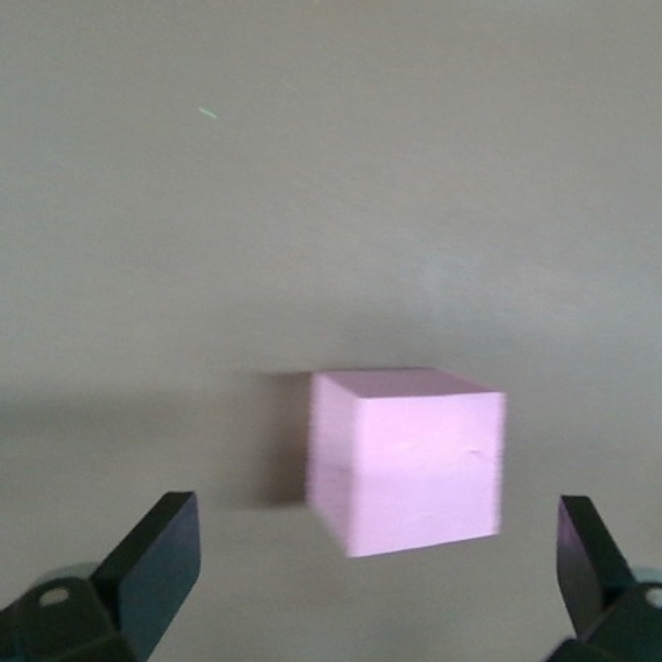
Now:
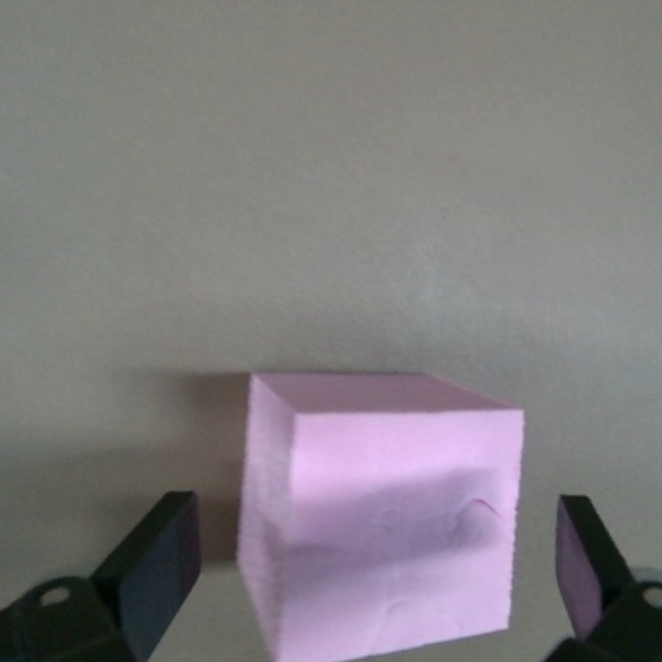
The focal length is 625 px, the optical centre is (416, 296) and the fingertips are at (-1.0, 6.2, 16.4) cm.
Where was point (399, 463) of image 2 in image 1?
[422, 429]
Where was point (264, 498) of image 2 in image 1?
[331, 455]
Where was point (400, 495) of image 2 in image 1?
[422, 449]
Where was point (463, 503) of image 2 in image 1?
[463, 453]
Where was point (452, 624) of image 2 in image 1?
[459, 530]
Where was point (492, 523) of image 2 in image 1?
[484, 465]
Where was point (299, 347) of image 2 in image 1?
[346, 353]
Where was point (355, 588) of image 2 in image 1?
[395, 509]
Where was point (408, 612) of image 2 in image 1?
[430, 523]
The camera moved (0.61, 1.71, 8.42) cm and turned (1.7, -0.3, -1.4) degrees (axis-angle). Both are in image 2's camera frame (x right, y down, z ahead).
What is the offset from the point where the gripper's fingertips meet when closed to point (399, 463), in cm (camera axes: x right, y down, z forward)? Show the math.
Same point in image 1: (422, 429)
Lens distortion: small
Without the rotation = (422, 429) rotated by (-1.7, 0.3, 1.4) degrees = (422, 449)
Disparity in x = 422 - 399 = 23 px
Pixels from centre = 422 - 416 = 6 px
Depth = (focal length * move right - pixels from centre * move ahead) / disparity = (625 * 0.61 - 6 * 8.42) / 23 = (381.25 - 50.52) / 23 = 330.73 / 23 = 14.4 cm
Right of the camera = (x - centre x) * depth / focal length = (399 - 416) * 14.4 / 625 = -0.4 cm
Down from the camera = (y - centre y) * depth / focal length = (463 - 296) * 14.4 / 625 = 3.8 cm
From the fingertips = (right, down, depth) - fingertips = (-0.4, 3.8, 14.4) - (-1.0, 6.2, 16.4) = (0.6, -2.4, -2.0) cm
Between the fingers? no
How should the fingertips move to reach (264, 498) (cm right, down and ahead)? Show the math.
Same point in image 1: (331, 455)
Lens distortion: small
Without the rotation = (331, 455) rotated by (-1.7, 0.3, 1.4) degrees = (330, 473)
Disparity in x = 330 - 264 = 66 px
Pixels from centre = 330 - 416 = -86 px
Depth = (focal length * move right - pixels from centre * move ahead) / disparity = (625 * 0.61 - (-86) * 8.42) / 66 = (381.25 - (-724.12)) / 66 = 1105.37 / 66 = 16.7 cm
Right of the camera = (x - centre x) * depth / focal length = (264 - 416) * 16.7 / 625 = -4.1 cm
Down from the camera = (y - centre y) * depth / focal length = (498 - 296) * 16.7 / 625 = 5.4 cm
From the fingertips = (right, down, depth) - fingertips = (-4.1, 5.4, 16.7) - (-1.0, 6.2, 16.4) = (-3.1, -0.8, 0.3) cm
Between the fingers? maybe
